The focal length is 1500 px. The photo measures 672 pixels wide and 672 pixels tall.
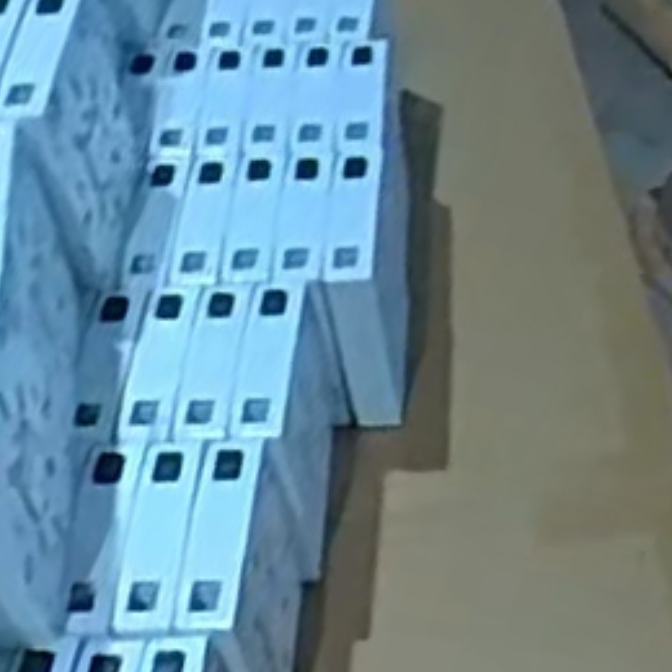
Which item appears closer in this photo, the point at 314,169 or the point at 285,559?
the point at 285,559

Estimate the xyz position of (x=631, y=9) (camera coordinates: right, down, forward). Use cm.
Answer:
(38.7, -42.5, 198.2)

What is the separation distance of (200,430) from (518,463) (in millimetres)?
151

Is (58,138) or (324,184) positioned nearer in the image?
(58,138)

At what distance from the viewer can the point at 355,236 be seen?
2.019ft

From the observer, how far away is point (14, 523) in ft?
1.528

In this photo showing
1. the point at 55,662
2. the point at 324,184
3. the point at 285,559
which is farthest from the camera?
the point at 324,184

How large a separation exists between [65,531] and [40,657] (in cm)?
4.6

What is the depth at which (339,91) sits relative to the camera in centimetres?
68.9

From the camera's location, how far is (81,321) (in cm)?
59.3

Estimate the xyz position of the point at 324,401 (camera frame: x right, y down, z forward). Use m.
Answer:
(-0.005, 0.028, 0.633)

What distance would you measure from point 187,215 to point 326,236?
0.222 feet

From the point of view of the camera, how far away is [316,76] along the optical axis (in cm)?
70.4

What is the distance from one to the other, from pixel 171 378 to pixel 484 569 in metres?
0.156

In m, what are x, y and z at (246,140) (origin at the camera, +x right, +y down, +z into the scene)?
(-0.039, -0.085, 0.677)

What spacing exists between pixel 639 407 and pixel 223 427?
188 mm

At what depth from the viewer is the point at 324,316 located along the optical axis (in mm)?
612

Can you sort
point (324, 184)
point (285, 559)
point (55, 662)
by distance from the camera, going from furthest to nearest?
point (324, 184), point (285, 559), point (55, 662)

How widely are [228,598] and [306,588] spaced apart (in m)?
0.111

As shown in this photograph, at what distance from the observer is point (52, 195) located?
58.1 cm

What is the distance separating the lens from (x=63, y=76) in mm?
595

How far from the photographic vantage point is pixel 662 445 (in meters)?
0.630
